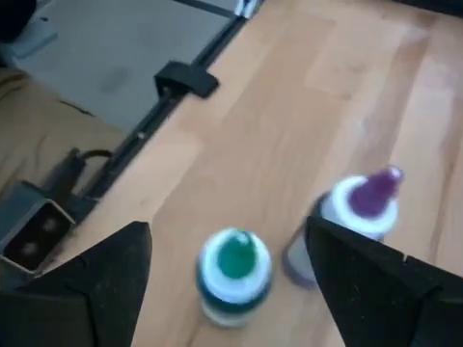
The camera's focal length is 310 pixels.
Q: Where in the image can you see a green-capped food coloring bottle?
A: (232, 270)
